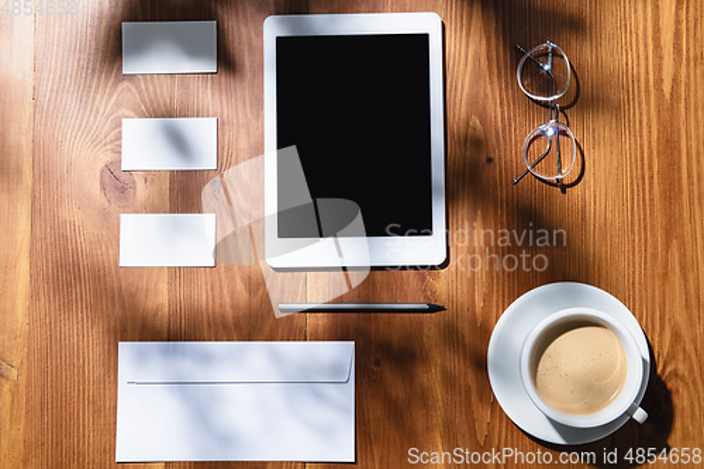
To pick up the tablet computer seen at [354, 140], how wide is it across? Reply in plain English.
Answer:
My estimate is 16.6 centimetres.
length the eyeglasses seen at [552, 134] please
Reply in plain English.
Answer:
Around 13.5 centimetres long.
How far from the camera would you say the eyeglasses seen at [552, 134] is? Reply in plain English.
Answer:
Estimated at 51.8 centimetres.
What length does the white envelope seen at [237, 402] have? Reply in plain English.
Answer:
Maybe 21.8 centimetres.
Among the blank white card seen at [168, 240] and the tablet computer seen at [354, 140], which one is larger lengthwise? Reply in plain English.
Answer:
The tablet computer wins.
The white saucer seen at [514, 342] — how wide is it in reality? Reply in plain English.
Answer:
Approximately 14.9 centimetres.
what depth is the blank white card seen at [168, 240] at
Reply in plain English.
Answer:
Its depth is about 51.9 centimetres.
